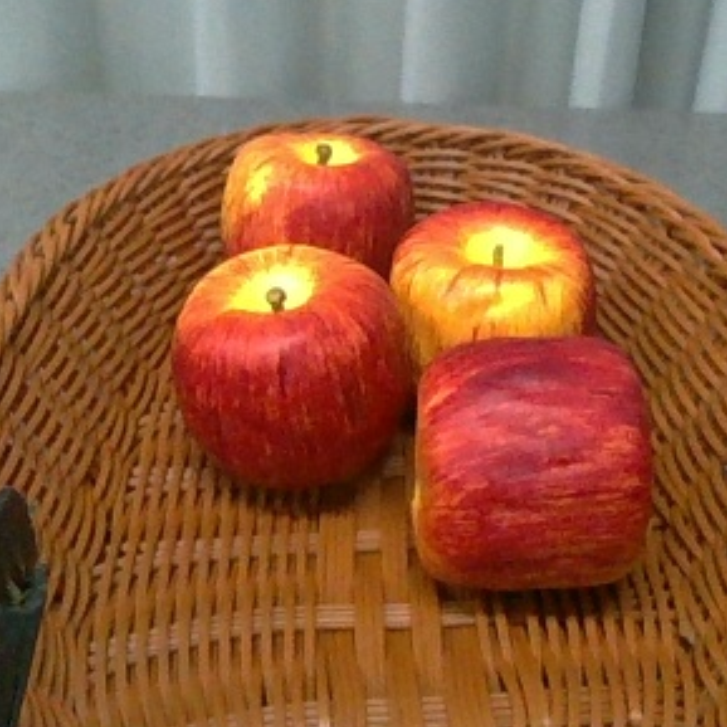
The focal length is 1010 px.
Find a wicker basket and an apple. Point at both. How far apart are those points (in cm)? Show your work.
Wicker basket: pixel (260, 695), depth ≈ 24.8 cm
Apple: pixel (534, 461), depth ≈ 24.4 cm
Gap in the image plane ≈ 8.9 cm
Depth gap = 24.8 - 24.4 = 0.4 cm
Straight-line distance = √(gap in the image plane² + depth gap²) = √(8.9² + 0.4²) = 8.9 cm
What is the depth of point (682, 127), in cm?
62.3
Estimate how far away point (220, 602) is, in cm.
27.2
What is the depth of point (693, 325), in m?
0.328
